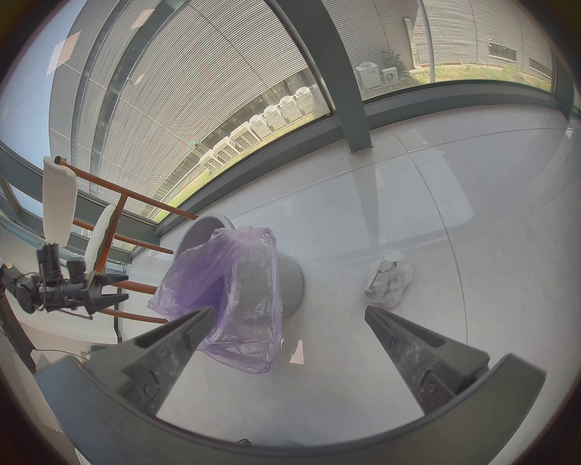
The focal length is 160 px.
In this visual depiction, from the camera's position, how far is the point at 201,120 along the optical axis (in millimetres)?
426

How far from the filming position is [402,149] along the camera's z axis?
0.33m

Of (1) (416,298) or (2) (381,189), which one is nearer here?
(1) (416,298)

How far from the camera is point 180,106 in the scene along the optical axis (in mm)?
360

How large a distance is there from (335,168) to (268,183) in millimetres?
241

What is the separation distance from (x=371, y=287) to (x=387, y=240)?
132mm

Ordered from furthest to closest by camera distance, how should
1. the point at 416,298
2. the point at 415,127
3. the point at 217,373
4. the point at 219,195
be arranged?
the point at 219,195 → the point at 217,373 → the point at 415,127 → the point at 416,298

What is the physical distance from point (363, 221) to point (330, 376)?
1.190 ft

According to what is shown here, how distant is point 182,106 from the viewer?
0.36 m

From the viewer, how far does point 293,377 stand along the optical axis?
30.8 centimetres

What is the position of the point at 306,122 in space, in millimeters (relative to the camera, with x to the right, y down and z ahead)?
(52, -367, 464)

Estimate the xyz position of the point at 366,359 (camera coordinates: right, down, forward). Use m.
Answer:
(0.156, 0.261, 0.253)

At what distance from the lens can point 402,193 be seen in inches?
12.17

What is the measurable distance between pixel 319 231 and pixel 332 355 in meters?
0.29

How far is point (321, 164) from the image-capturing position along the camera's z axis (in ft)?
1.49

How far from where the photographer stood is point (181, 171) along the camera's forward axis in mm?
621

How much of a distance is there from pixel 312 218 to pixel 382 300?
0.26m

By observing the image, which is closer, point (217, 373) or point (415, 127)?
point (415, 127)

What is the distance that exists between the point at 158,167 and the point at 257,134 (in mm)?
497

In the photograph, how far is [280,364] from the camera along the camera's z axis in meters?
0.34

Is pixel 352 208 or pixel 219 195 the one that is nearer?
pixel 352 208

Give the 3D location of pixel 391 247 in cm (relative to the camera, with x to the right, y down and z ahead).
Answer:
(21.1, 3.2, 29.8)

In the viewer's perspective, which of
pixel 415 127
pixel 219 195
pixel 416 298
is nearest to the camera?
pixel 416 298
